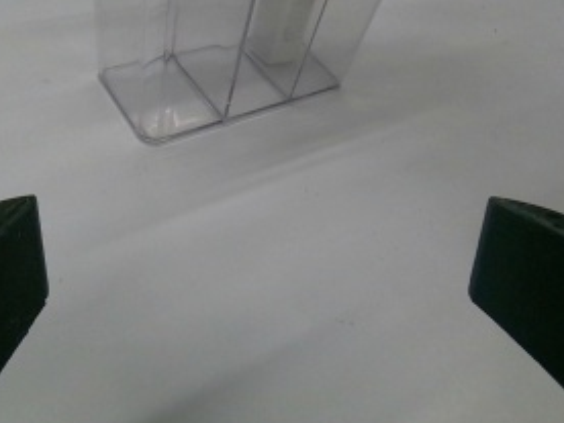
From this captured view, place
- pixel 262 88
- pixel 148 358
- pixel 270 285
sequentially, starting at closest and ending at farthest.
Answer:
pixel 148 358 < pixel 270 285 < pixel 262 88

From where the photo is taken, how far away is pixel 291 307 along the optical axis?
16.9 cm

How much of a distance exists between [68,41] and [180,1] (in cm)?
11.2

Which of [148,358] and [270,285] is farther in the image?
[270,285]

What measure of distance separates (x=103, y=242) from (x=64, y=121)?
0.069 metres

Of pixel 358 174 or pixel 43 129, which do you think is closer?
pixel 43 129

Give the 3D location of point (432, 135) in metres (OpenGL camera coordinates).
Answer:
(0.083, 0.042, -0.259)

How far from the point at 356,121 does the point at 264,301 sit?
0.409ft

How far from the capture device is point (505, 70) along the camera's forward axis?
326 mm

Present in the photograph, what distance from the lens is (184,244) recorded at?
0.565 ft

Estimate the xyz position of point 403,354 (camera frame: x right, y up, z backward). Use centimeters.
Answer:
(4.4, -5.3, -17.1)

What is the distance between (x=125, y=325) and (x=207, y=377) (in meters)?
0.033

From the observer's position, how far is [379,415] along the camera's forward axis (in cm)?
15.5

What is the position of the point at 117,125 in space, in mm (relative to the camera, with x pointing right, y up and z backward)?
(-77, 40, -200)

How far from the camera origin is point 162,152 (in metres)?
0.197

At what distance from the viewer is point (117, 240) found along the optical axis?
0.165 metres

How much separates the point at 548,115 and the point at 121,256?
281 millimetres

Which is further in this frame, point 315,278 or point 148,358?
point 315,278

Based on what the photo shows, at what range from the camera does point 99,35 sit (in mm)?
194

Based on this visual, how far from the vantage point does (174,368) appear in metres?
0.144

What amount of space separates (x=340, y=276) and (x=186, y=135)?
3.75 inches

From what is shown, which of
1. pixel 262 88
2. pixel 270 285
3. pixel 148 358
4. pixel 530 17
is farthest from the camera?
pixel 530 17

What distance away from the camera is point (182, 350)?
0.485 ft
